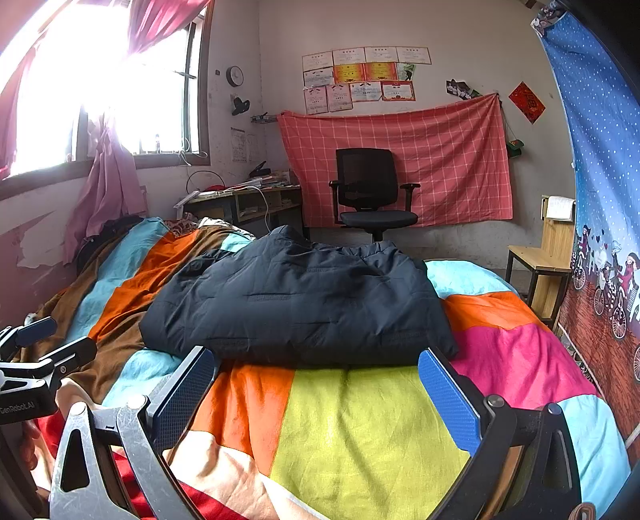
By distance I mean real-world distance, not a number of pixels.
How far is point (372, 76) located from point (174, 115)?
5.109 ft

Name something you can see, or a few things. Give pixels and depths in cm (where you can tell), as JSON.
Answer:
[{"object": "cluttered desk", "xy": [244, 200], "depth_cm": 116.0}, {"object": "wooden chair", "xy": [544, 260]}, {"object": "blue patterned curtain", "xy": [600, 200]}, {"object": "black office chair", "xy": [370, 192], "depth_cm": 169.5}, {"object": "red checked cloth", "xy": [400, 160], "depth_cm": 167.9}]

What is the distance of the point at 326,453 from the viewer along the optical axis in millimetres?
206

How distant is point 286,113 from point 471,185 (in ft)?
5.334

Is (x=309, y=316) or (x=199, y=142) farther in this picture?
(x=199, y=142)

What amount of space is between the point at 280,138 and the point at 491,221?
1931mm

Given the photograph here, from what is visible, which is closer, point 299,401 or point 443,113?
point 299,401

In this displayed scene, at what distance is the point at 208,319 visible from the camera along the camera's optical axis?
0.333m

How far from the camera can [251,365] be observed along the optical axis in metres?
0.338

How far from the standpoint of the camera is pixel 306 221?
202.1 cm

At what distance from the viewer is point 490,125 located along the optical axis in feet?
4.364

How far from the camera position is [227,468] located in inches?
7.58

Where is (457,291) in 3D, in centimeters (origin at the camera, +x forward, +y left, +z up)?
(50.7, -32.8, -3.2)

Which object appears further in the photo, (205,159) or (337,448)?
(205,159)

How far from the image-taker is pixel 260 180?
4.933 feet

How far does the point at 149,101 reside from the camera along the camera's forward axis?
2.870 feet

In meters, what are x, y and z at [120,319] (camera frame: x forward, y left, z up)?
(0.442, 0.467, -0.098)

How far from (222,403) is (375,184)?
1714mm
